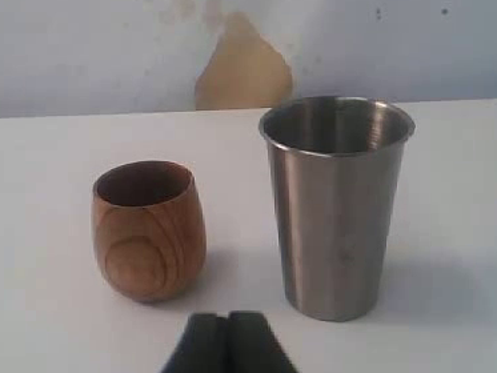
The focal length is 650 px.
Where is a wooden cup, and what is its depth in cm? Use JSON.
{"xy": [147, 211], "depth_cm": 37.8}
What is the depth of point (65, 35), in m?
0.694
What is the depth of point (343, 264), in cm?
37.4
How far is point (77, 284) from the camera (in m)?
0.441
